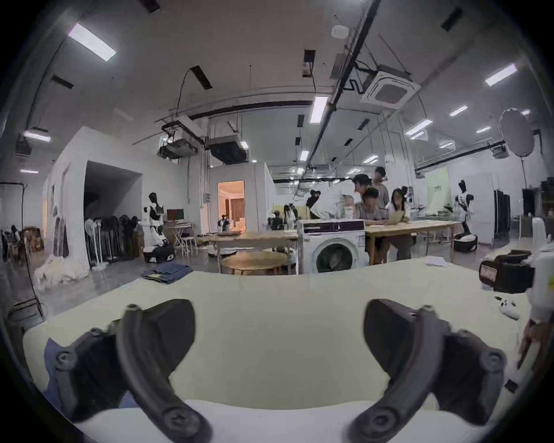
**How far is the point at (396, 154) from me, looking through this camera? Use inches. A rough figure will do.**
203 inches.

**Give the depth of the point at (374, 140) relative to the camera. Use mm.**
6163 millimetres.

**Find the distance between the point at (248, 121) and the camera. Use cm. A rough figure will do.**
630 centimetres.

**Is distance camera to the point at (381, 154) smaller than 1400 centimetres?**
Yep.

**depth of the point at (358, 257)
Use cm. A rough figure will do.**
137 centimetres.

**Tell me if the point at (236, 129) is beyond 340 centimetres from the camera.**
Yep.

